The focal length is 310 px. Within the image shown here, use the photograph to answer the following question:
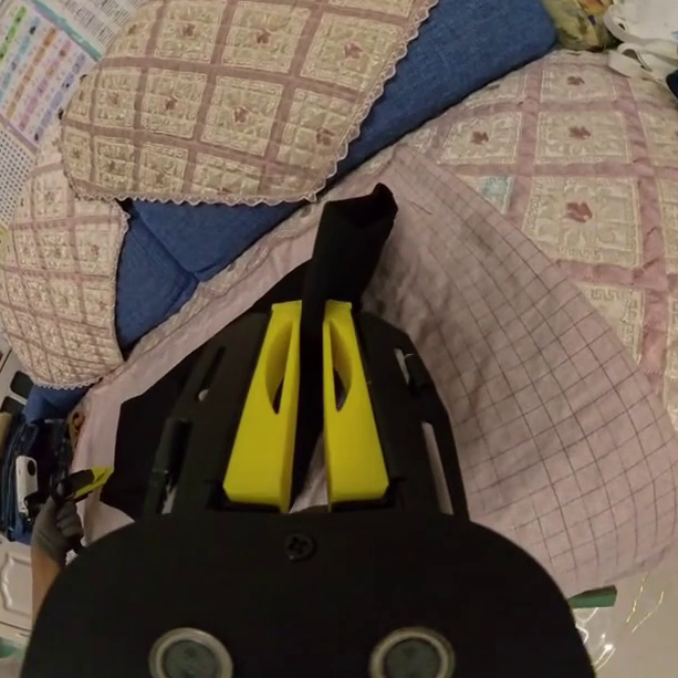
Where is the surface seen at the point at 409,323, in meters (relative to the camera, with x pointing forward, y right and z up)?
(0.495, 0.114, 0.024)

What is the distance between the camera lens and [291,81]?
24.05 inches

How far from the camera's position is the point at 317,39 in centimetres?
54.8

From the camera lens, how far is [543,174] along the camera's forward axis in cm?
46.6

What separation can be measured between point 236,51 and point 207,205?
1.489ft

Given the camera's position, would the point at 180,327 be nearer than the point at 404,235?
No

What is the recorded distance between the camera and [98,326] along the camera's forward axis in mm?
1103

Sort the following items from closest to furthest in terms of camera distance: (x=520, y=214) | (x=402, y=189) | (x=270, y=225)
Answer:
(x=520, y=214) → (x=402, y=189) → (x=270, y=225)

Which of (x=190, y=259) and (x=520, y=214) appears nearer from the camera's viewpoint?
(x=520, y=214)

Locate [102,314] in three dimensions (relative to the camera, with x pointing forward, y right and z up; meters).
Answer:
(1.071, -0.981, 0.083)

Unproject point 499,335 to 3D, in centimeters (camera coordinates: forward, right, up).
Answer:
(39.1, 21.6, 0.2)

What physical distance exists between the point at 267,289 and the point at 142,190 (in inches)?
23.20

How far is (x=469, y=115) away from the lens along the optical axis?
0.648 meters

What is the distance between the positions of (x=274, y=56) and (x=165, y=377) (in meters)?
0.951

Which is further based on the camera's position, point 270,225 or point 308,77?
point 270,225

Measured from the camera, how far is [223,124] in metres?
0.685

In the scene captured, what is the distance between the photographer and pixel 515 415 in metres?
0.337

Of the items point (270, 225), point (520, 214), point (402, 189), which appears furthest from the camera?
point (270, 225)

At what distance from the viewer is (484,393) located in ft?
1.225

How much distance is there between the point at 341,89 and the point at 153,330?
3.878 feet

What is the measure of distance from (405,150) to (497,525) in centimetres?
76.4

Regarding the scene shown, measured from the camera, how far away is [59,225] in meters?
0.893

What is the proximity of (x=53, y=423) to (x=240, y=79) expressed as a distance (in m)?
1.770
